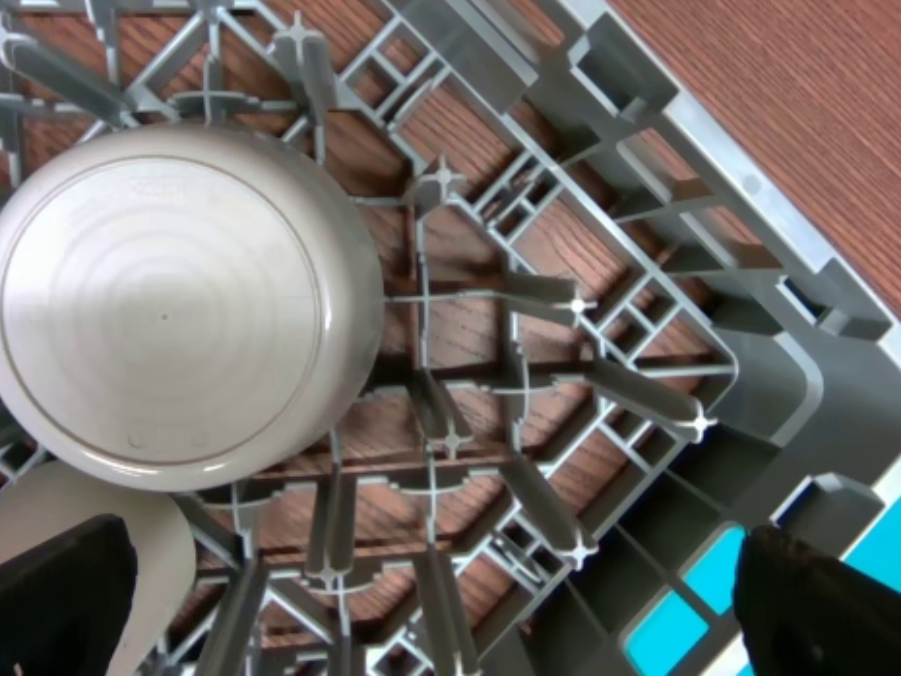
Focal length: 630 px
1. is the dish rack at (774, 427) more right than the gripper fingers
Yes
2. how far away is the dish rack from the camera in this shot
0.237 metres
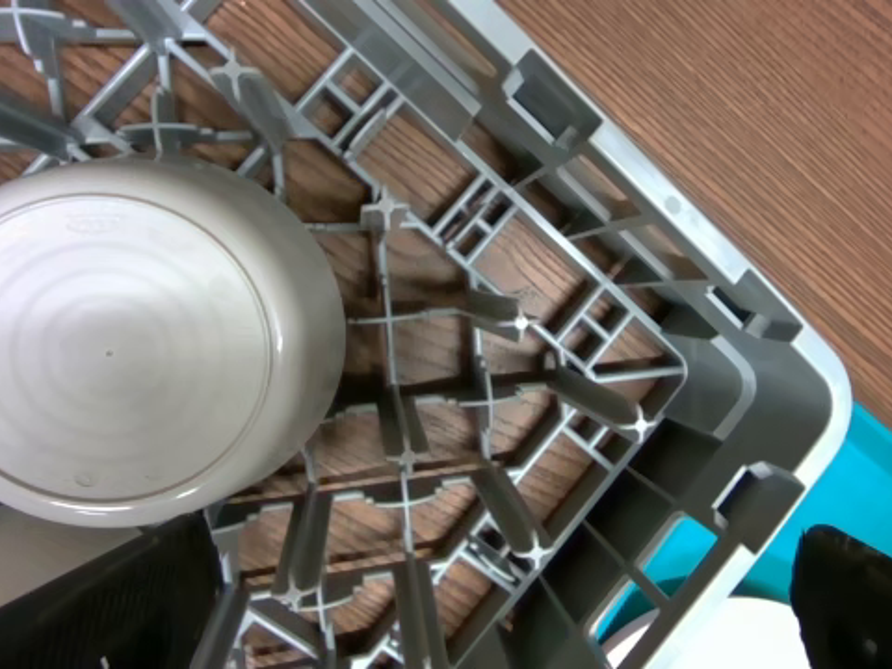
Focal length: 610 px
3. is the teal tray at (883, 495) more right than the gripper fingers
Yes
4. how far away is the dish rack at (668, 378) from the camera in this shot
0.289 metres
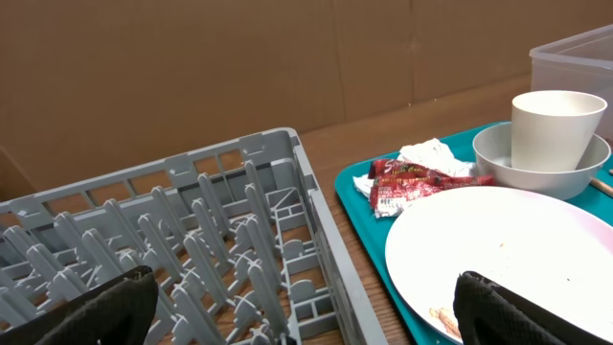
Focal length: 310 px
5. is the white napkin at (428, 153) more right than the gripper fingers
Yes
6. how far away is the dish rack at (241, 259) from the camera in this shot
0.313 metres
